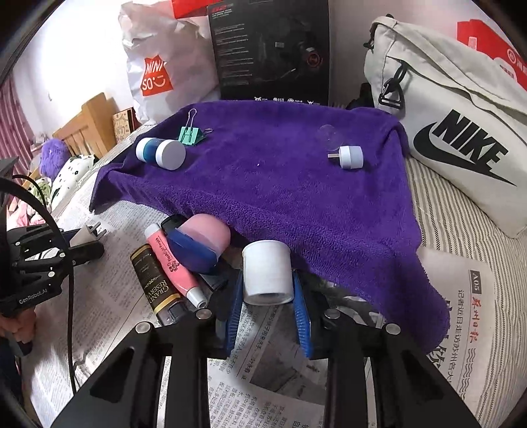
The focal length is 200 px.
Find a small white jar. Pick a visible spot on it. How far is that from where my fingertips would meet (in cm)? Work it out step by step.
Where the fingertips would meet: at (269, 279), depth ≈ 12.9 cm
Small white jar: at (267, 273), depth ≈ 10.3 cm
Ahead = object depth − fingertip depth = 10.3 − 12.9 = -2.6 cm
Right of the fingertips ≈ -0.1 cm
Down from the fingertips ≈ -1.1 cm
Distance = √(ahead² + right² + down²) = √((-2.6)² + (-0.1)² + (-1.1)²) = 2.8 cm
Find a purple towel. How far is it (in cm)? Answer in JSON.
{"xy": [280, 184], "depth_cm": 18.1}
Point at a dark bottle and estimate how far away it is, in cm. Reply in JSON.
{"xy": [156, 285], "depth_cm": 12.0}
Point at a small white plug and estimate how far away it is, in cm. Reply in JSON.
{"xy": [350, 157], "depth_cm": 17.2}
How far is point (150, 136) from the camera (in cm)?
24.9
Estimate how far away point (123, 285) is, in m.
0.131
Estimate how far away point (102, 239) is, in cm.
16.6
